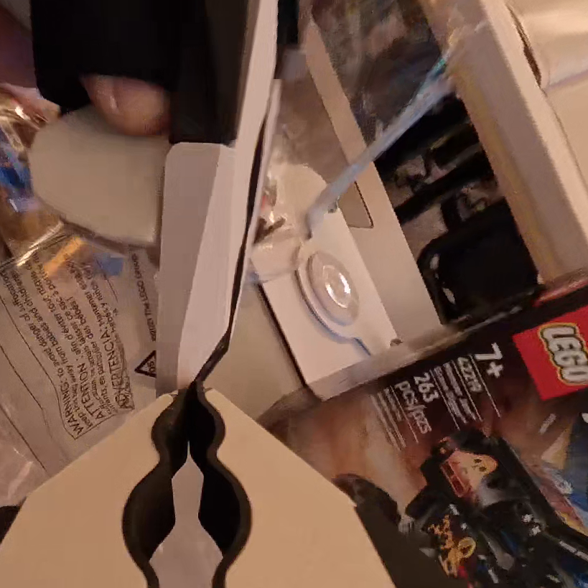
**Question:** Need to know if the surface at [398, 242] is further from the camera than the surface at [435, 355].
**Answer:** Yes

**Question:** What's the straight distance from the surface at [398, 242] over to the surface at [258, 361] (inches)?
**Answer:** 12.7 in

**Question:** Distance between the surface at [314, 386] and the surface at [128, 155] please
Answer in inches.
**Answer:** 9.3 in

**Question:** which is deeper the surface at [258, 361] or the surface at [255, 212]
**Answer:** The surface at [258, 361]

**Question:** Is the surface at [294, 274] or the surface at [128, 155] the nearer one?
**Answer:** The surface at [128, 155]

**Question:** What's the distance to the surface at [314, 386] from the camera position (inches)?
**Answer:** 14.2 in

